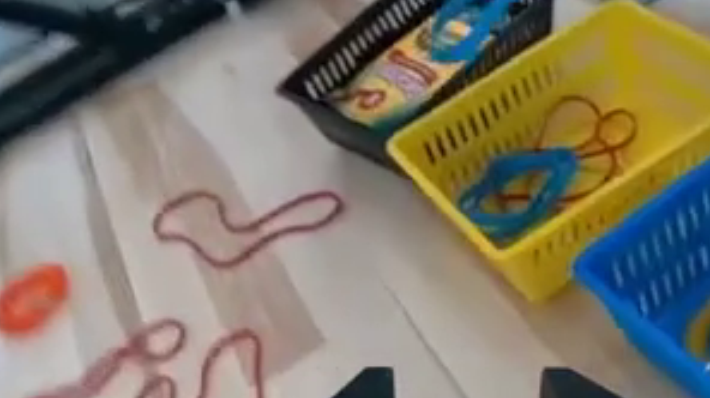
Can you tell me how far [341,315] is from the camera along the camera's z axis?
1.367 feet

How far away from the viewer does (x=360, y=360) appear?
390mm

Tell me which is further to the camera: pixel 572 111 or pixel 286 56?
pixel 286 56

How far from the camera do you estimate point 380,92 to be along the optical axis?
48.3 cm

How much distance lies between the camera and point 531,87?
0.424m

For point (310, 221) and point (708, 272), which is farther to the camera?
point (310, 221)

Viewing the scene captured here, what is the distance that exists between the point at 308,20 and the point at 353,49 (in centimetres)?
15.9

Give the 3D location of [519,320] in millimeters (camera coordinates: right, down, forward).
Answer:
(80, 59, 370)

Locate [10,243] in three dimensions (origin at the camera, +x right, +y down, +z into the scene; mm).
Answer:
(-256, 34, 593)

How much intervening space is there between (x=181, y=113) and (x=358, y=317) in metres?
0.292

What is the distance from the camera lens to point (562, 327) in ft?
1.176

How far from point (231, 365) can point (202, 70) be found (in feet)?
1.047

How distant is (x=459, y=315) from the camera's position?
0.387 meters

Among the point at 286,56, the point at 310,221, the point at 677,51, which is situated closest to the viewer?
the point at 677,51

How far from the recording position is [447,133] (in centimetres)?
41.8

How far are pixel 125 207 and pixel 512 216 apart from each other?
1.001 ft

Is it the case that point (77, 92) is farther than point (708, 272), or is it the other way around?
point (77, 92)

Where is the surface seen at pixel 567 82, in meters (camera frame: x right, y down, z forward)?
(0.117, -0.064, 0.430)

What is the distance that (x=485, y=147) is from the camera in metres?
0.429

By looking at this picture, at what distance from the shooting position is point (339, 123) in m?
0.466

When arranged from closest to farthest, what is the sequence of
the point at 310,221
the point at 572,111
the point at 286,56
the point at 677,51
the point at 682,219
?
the point at 682,219
the point at 677,51
the point at 572,111
the point at 310,221
the point at 286,56

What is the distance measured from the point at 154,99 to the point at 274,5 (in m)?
0.134

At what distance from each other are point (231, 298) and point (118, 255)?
0.114m
